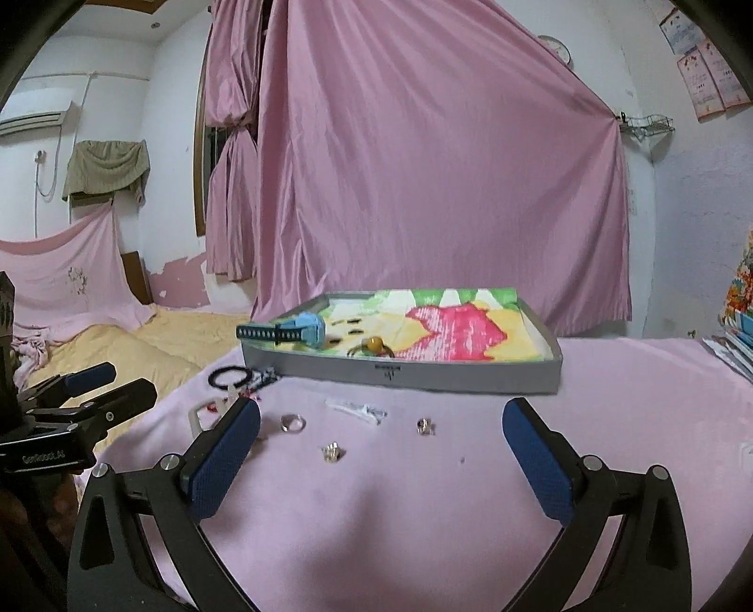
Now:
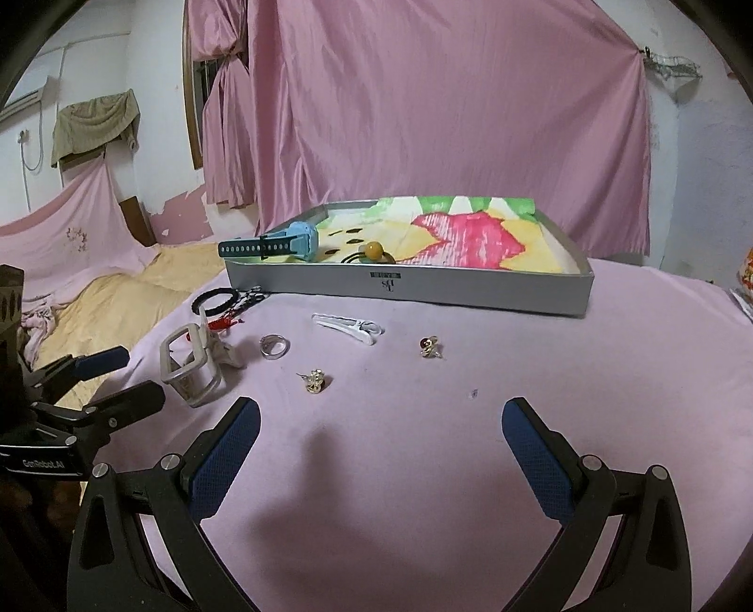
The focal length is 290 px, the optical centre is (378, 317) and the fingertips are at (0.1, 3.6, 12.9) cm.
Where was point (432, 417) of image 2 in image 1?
[429, 480]
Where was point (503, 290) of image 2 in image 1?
[486, 377]
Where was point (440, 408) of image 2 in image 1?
[436, 473]
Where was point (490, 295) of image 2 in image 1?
[475, 382]
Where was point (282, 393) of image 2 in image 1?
[303, 462]
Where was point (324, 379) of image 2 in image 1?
[339, 451]
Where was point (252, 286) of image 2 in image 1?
[265, 368]
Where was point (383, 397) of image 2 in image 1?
[390, 466]
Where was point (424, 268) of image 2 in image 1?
[420, 362]
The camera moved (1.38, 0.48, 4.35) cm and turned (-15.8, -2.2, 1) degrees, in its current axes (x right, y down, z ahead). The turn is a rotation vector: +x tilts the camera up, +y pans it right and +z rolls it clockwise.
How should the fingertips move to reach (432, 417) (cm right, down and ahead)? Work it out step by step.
In image 1: (429, 480)
Lens distortion: too large to triangulate
Depth ≈ 14.3 cm
Right of the camera ≈ 2.8 cm
Down from the camera ≈ 5.2 cm
From the fingertips = (right, down, depth) − fingertips = (2.8, 5.2, 14.3) − (0.1, 3.6, 12.9) = (2.7, 1.6, 1.4) cm
Is that point where the fingertips would close? no
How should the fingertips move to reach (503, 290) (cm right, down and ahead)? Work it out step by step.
In image 1: (486, 377)
Lens distortion: small
Without the rotation = (486, 377) rotated by (15.8, 2.2, -1) degrees = (497, 294)
Shift in x = 497 − 503 = -6 px, too small to triangulate
Depth ≈ 19.8 cm
Right of the camera ≈ 9.2 cm
Down from the camera ≈ -2.0 cm
From the fingertips = (right, down, depth) − fingertips = (9.2, -2.0, 19.8) − (0.1, 3.6, 12.9) = (9.1, -5.6, 6.9) cm
Is that point where the fingertips would close? no
